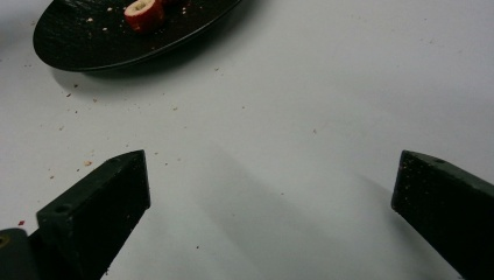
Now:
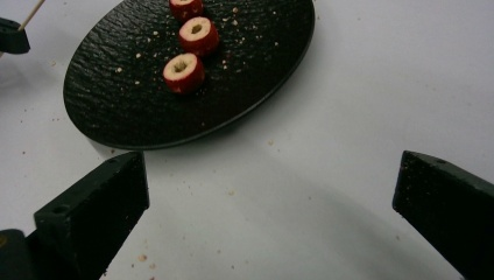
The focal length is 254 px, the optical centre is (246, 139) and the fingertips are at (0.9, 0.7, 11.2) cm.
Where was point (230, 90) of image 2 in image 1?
[184, 26]
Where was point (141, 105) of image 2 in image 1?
[105, 44]
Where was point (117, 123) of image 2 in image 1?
[79, 56]
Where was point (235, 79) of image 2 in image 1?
[191, 20]
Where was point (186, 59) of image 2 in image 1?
[146, 0]
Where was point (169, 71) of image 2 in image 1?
[130, 10]
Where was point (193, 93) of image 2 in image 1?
[152, 33]
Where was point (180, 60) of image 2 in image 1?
[140, 2]
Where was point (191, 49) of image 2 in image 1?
out of view
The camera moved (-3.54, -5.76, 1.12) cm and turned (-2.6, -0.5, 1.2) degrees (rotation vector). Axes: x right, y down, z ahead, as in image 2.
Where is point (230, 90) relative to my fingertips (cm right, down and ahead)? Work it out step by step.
Same point in image 1: (184, 26)
Lens distortion: small
Without the rotation = (184, 26) rotated by (2.6, 0.5, -1.2) degrees = (183, 14)
Shift in y = 14 - 90 = -76 px
Pixels from centre = 14 - 139 = -125 px
Depth = (focal length * move down - pixels from centre * move ahead) / shift = (254 * (-5.76) - (-125) * 1.12) / (-76) = (-1463.04 - (-140)) / (-76) = -1323.04 / (-76) = 17.4 cm
Right of the camera = (x - centre x) * depth / focal length = (230 - 246) * 17.4 / 254 = -1.1 cm
Down from the camera = (y - centre y) * depth / focal length = (90 - 139) * 17.4 / 254 = -3.4 cm
From the fingertips = (right, down, depth) - fingertips = (-1.1, -3.4, 17.4) - (0.9, 0.7, 11.2) = (-2.0, -4.1, 6.2) cm
Is that point where the fingertips would close? no
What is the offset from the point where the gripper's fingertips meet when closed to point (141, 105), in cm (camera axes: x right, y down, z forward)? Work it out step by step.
Same point in image 1: (105, 44)
Lens distortion: small
Without the rotation = (105, 44) rotated by (2.6, 0.5, -1.2) degrees = (103, 34)
Shift in y = 34 - 105 = -71 px
Pixels from centre = 34 - 139 = -105 px
Depth = (focal length * move down - pixels from centre * move ahead) / shift = (254 * (-5.76) - (-105) * 1.12) / (-71) = (-1463.04 - (-117.6)) / (-71) = -1345.44 / (-71) = 18.9 cm
Right of the camera = (x - centre x) * depth / focal length = (141 - 246) * 18.9 / 254 = -7.8 cm
Down from the camera = (y - centre y) * depth / focal length = (105 - 139) * 18.9 / 254 = -2.5 cm
From the fingertips = (right, down, depth) - fingertips = (-7.8, -2.5, 18.9) - (0.9, 0.7, 11.2) = (-8.7, -3.2, 7.7) cm
Is that point where the fingertips would close? no
